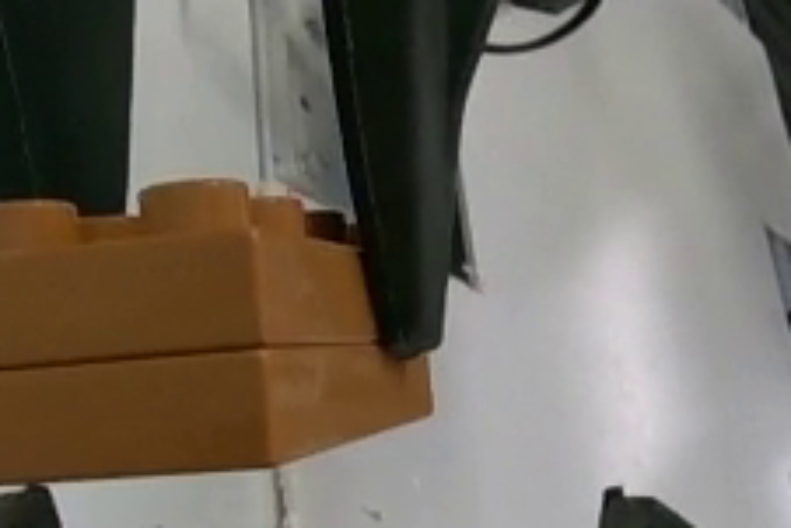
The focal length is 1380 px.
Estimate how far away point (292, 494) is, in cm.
44.9
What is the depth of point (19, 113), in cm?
13.4
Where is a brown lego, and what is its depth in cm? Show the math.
Position in the image: (187, 337)
Endpoints: (156, 188), (176, 471)
Size in pixels = √((176 − 156)² + (471 − 188)²) = 284 px
Physical size ≈ 2.4 cm
Depth = focal length × physical size / size in pixels = 1380 × 2.4 / 284 = 11.7 cm
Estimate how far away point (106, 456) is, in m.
0.112
